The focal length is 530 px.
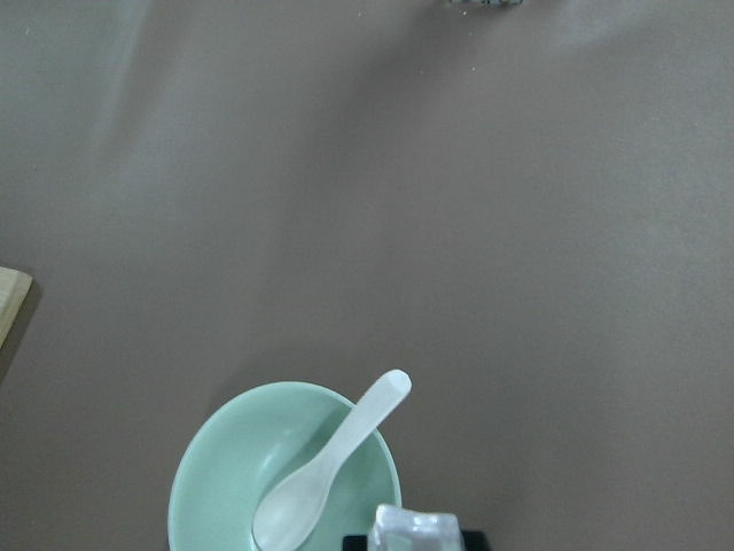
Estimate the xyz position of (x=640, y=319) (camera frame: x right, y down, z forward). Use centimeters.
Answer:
(17.6, 3.0, 34.3)

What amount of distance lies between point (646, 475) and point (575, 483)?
40 millimetres

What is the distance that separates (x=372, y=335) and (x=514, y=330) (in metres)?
0.10

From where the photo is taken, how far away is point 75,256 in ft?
1.51

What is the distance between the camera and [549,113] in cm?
41.4

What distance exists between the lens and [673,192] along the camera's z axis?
37.0cm

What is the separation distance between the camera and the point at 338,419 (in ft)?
1.07

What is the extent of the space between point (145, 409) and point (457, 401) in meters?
0.23

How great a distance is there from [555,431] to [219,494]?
0.693 ft

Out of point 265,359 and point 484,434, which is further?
point 265,359

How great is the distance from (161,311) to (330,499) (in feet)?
0.66

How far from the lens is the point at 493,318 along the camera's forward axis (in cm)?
36.3

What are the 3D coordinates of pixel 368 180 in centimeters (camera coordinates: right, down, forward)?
(0.0, -7.5, 42.5)

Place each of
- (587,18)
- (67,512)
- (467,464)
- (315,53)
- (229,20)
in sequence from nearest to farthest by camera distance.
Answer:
(467,464), (67,512), (587,18), (315,53), (229,20)

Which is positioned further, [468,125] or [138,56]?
[138,56]

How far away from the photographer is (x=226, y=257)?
0.43m

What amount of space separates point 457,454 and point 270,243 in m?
0.21

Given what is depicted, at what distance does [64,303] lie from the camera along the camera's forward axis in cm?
44.3

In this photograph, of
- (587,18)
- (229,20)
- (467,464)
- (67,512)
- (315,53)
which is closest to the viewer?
(467,464)

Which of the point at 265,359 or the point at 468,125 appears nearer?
the point at 265,359

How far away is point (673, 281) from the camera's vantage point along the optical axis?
347 millimetres

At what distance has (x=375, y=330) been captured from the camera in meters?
0.38

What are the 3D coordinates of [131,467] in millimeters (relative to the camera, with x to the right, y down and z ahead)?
(-169, 138, 377)
